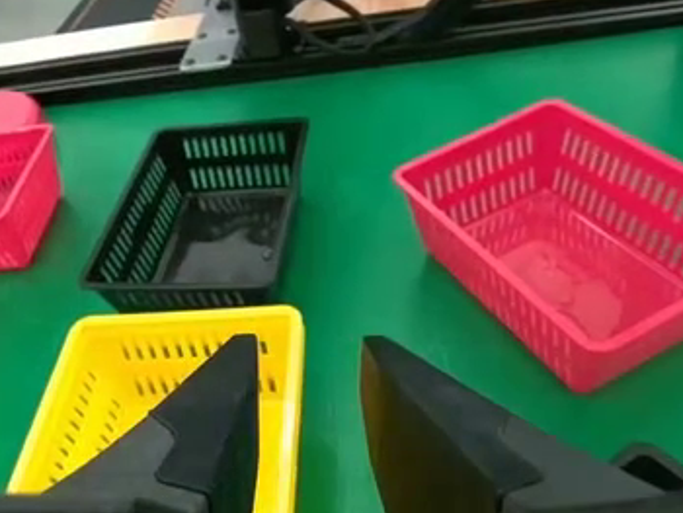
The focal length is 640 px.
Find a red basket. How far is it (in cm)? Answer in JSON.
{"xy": [605, 246], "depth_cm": 35.6}
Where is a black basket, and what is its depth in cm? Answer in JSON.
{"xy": [194, 242], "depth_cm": 43.6}
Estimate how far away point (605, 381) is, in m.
0.296
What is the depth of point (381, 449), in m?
0.091
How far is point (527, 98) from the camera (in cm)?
48.0
